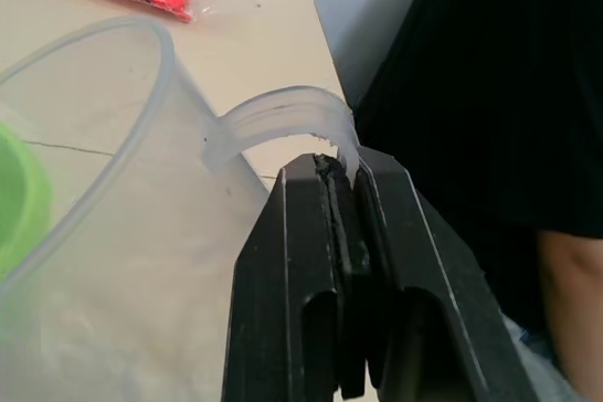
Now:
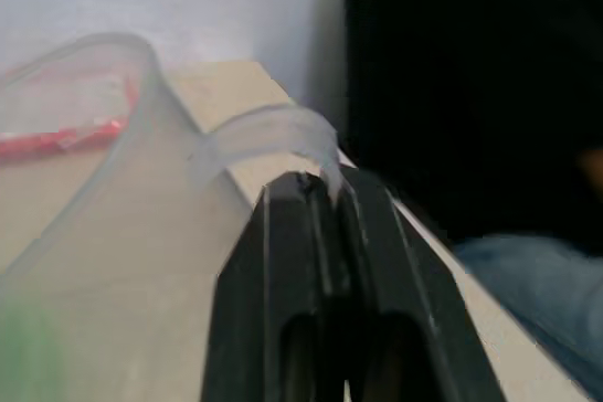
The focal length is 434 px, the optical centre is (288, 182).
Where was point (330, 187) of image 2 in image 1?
on the gripper
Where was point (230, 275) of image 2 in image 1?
on the gripper
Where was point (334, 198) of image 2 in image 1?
on the gripper
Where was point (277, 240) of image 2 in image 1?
on the gripper
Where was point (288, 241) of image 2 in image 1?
on the gripper
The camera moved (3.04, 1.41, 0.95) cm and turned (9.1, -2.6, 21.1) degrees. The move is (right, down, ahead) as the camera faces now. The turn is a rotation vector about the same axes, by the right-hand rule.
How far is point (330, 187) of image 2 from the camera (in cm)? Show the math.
Same point in image 1: it moves with the camera, so can't triangulate
Depth ≈ 7.9 cm
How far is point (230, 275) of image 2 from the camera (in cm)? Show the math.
Same point in image 1: it moves with the camera, so can't triangulate
Depth ≈ 6.4 cm
